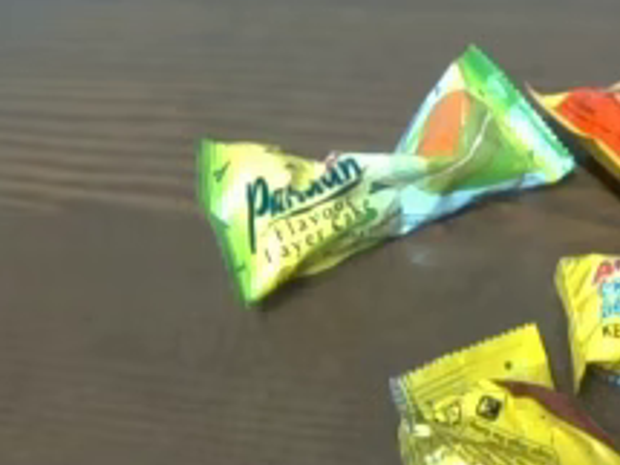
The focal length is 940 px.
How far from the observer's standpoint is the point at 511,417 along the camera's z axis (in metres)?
0.222

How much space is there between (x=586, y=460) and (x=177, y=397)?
0.125 meters

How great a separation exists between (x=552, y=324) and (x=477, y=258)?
0.120ft

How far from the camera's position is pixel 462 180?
1.019ft

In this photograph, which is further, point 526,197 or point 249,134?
point 249,134

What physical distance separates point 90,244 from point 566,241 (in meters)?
0.164

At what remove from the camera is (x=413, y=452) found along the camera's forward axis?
0.754 feet

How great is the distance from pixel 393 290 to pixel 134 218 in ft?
0.331

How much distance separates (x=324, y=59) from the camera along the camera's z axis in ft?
1.320

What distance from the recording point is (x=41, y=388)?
290 millimetres

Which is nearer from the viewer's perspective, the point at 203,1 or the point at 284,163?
the point at 284,163

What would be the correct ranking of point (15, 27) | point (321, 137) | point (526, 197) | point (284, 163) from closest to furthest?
point (284, 163)
point (526, 197)
point (321, 137)
point (15, 27)

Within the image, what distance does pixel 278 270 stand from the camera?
0.958 feet

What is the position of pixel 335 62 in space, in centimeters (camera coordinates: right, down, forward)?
(1.2, -7.1, 40.0)

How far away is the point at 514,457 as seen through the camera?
21.7 centimetres

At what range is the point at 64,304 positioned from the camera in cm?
31.4

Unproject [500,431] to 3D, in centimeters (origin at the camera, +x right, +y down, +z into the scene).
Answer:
(4.6, 4.8, 22.0)

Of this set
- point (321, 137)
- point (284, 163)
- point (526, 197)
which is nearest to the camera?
point (284, 163)

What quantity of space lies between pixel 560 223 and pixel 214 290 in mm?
119

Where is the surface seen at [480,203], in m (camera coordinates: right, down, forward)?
(0.060, -0.010, 0.328)

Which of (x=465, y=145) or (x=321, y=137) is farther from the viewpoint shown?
(x=321, y=137)

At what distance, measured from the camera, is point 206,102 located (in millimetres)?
388

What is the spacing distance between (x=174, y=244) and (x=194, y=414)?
7.4 centimetres
